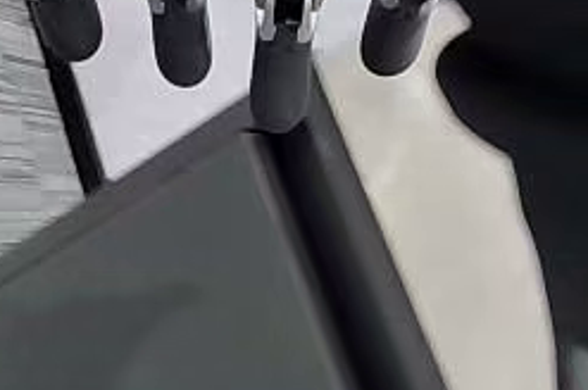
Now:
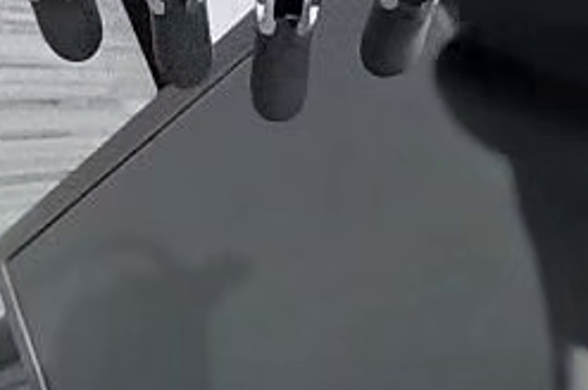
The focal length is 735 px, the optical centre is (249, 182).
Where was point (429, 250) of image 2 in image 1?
out of view
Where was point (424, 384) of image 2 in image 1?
out of view
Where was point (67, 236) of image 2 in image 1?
out of view
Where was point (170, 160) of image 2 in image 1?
[59, 278]
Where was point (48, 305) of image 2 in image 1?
out of view
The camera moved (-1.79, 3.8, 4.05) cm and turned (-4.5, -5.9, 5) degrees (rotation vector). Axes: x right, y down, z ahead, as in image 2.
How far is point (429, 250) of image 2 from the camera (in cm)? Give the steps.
Match in image 1: out of view, so can't triangulate
Depth ≈ 28.2 cm
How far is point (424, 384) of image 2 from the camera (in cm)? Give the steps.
Match in image 1: out of view, so can't triangulate
Depth ≈ 28.8 cm
